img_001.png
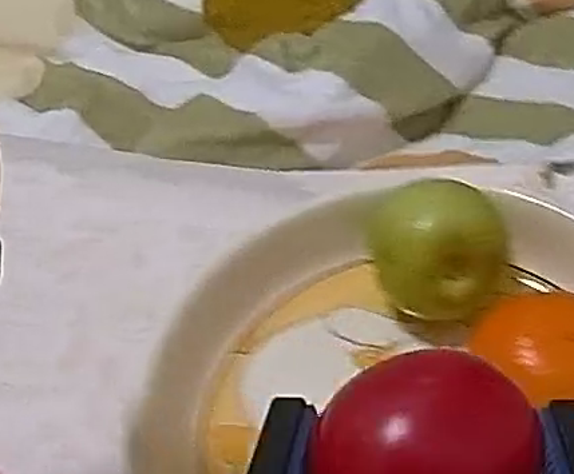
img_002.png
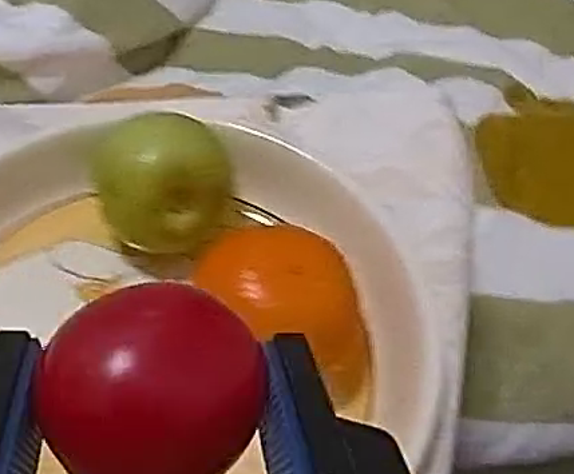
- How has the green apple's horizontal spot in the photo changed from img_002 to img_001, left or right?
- right
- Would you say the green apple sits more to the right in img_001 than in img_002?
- yes
